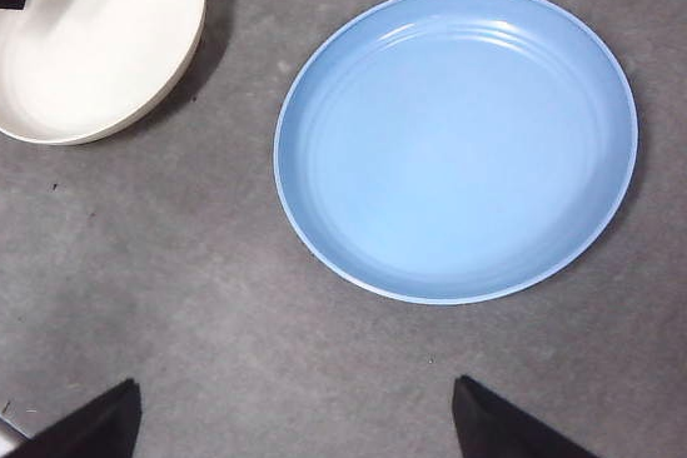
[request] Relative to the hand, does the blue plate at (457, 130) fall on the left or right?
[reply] Right
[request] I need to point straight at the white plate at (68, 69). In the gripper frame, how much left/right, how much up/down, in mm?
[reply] 177 millimetres to the left and 52 millimetres up
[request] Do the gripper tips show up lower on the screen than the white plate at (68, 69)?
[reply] Yes
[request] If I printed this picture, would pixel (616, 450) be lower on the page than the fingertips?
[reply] Yes
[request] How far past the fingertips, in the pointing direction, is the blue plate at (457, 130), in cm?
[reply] About 24.4 centimetres
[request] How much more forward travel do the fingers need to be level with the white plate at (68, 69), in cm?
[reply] About 35.9 centimetres
